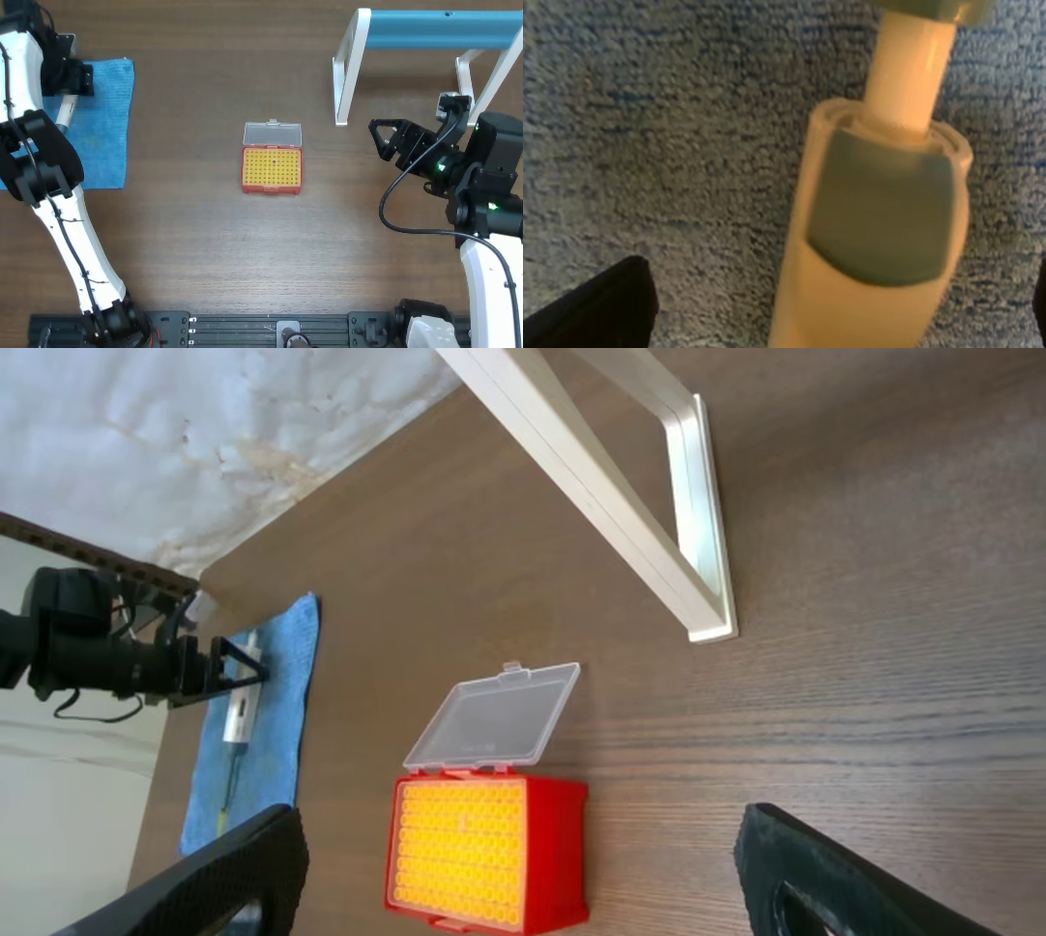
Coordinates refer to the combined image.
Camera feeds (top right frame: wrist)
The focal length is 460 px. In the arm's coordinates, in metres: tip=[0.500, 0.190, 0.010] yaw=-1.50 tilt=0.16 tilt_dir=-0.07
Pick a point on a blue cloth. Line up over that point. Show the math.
Blue cloth: at (560, 71)
Where the gripper would land: (835, 286)
Offset right in the image: about -0.064 m
Offset up in the image: about 0.042 m
Image right, in the arm's axes = (cos(yaw), sin(yaw)) = (cos(-1.50), sin(-1.50)) = (0.071, -0.997)
Image up, in the arm's axes = (-sin(yaw), cos(yaw)) = (0.997, 0.071)
Move = offset right * image right + offset up * image up = -0.064 * (0.071, -0.997) + 0.042 * (0.997, 0.071) = (0.037, 0.067) m
New position = tip + move = (0.500, 0.190) + (0.037, 0.067) = (0.537, 0.257) m
Distance to move = sqrt(0.037^2 + 0.067^2) = 0.077 m
Lined up before moving (within 0.02 m)? 0.077 >= 0.02, so no
